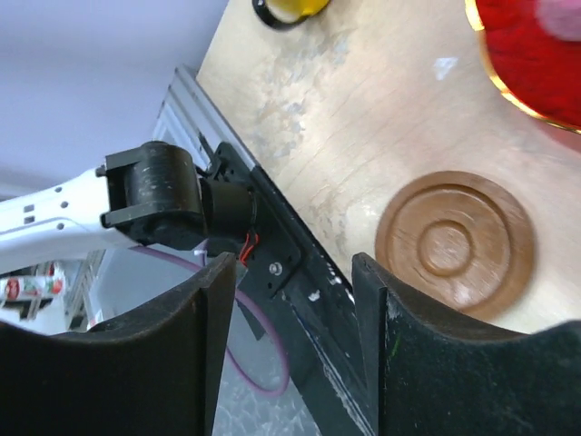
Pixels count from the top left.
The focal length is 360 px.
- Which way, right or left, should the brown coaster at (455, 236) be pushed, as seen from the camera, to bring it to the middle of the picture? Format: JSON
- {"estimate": "left"}
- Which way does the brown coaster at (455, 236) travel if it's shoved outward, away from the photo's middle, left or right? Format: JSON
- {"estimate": "right"}
